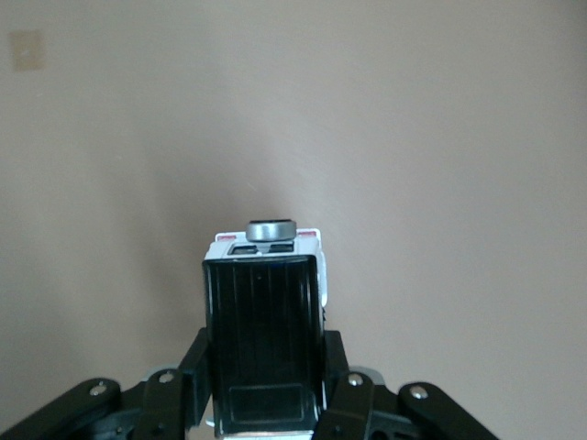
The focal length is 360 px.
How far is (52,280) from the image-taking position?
0.26 metres

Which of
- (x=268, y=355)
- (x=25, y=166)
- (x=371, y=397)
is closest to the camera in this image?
(x=371, y=397)

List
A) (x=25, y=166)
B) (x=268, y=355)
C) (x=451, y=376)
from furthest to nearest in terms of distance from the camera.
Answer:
(x=451, y=376)
(x=25, y=166)
(x=268, y=355)

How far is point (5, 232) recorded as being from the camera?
25.7cm

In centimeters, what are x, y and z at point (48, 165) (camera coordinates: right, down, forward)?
(-18.1, -4.1, 25.6)

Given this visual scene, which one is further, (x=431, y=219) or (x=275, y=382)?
(x=431, y=219)

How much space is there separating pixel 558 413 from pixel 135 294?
34.9cm

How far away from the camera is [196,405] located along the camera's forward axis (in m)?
0.13

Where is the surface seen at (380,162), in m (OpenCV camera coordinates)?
(0.064, -0.045, 0.270)

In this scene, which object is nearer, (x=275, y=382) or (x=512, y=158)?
(x=275, y=382)

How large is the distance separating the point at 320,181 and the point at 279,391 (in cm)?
16.4

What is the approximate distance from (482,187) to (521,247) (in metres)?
0.06

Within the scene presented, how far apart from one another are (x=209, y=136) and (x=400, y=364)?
0.750ft

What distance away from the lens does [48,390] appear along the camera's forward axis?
26.3 cm

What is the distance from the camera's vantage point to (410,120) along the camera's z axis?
0.27 m

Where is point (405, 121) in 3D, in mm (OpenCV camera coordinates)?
(84, -76, 269)

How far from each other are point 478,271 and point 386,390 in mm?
197

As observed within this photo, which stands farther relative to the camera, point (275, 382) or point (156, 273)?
point (156, 273)

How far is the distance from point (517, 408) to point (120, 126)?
38.0 centimetres

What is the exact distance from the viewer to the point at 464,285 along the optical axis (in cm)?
27.7

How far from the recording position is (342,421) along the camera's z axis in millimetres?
90

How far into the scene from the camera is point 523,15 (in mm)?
271

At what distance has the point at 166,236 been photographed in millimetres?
263
